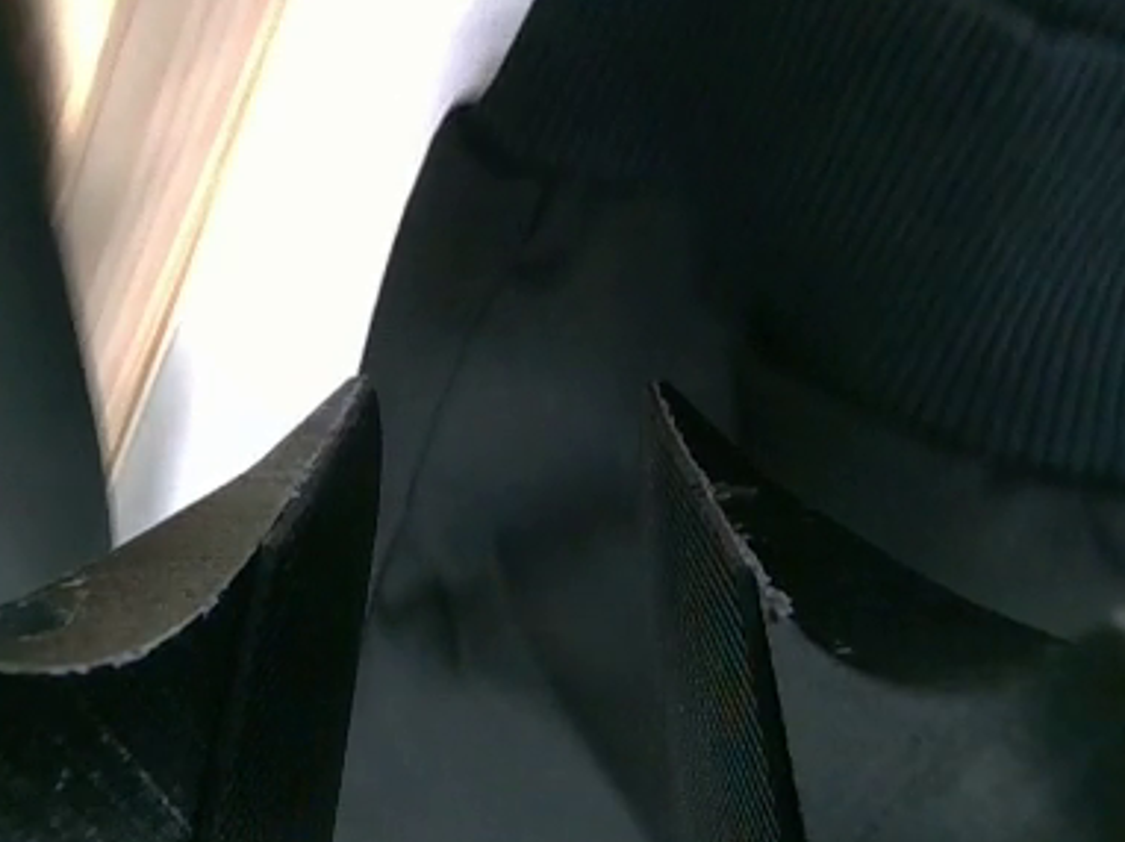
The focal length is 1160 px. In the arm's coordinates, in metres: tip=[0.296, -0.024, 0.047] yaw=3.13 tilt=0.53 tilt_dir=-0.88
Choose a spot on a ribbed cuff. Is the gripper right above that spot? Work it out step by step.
Ribbed cuff: at (1041, 213)
Where the gripper would land: (576, 309)
Offset right in the picture ≈ 0.060 m
Offset up in the picture ≈ 0.030 m
Picture right, in the arm's axes = (cos(yaw), sin(yaw)) = (cos(3.13), sin(3.13)) = (-1.000, 0.012)
Picture up, in the arm's axes = (-sin(yaw), cos(yaw)) = (-0.012, -1.000)
Move = offset right × picture right + offset up × picture up = 0.060 × (-1.000, 0.012) + 0.030 × (-0.012, -1.000) = (-0.060, -0.029) m
Target = tip + move = (0.296, -0.024) + (-0.060, -0.029) = (0.236, -0.053) m
Length of the move = √((-0.060)² + (-0.029)²) = 0.067 m
Lined up (within 0.02 m)? 0.067 ≥ 0.02, so no
